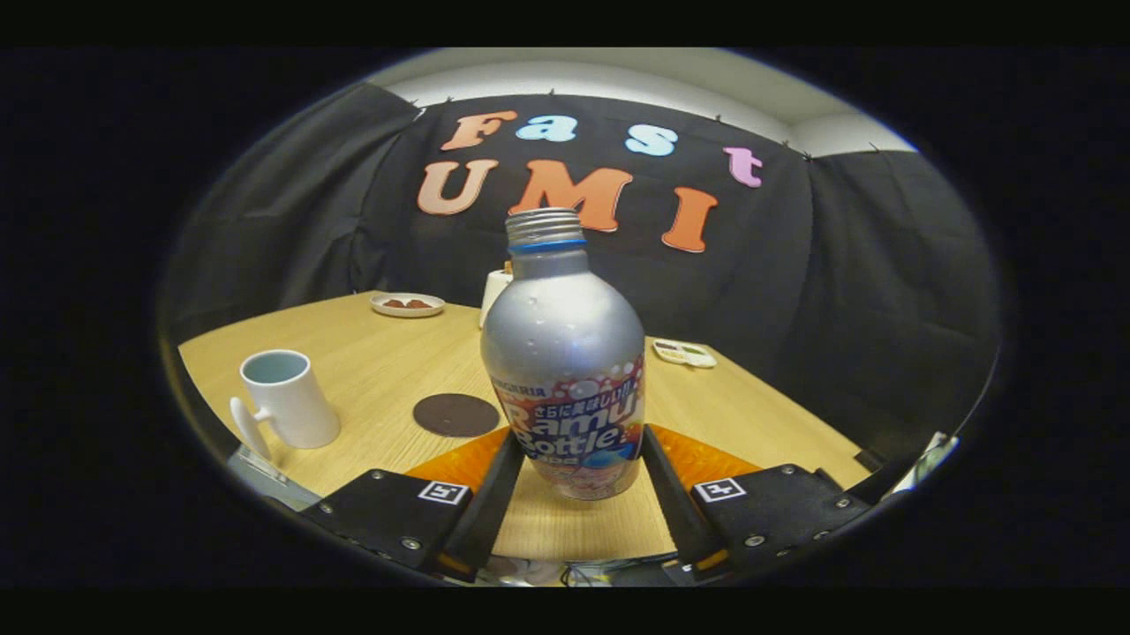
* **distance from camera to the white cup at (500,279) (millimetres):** 652
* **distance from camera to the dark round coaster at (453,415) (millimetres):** 255
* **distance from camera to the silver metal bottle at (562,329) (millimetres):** 92
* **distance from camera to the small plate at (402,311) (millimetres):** 568
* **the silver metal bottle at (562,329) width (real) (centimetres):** 6.0
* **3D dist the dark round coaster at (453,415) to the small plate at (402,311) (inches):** 17.2
